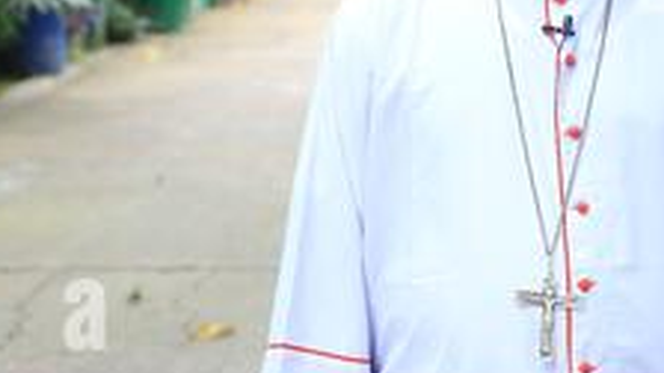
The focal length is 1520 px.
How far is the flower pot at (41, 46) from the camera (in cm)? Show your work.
Endpoints: (43, 10), (43, 75)
Real span ≈ 32.3 cm
Span in pixels = 75 - 10 = 65 px
Depth = focal length * real span / span in pixels = 1520 * 32.3 / 65 = 755.3 cm
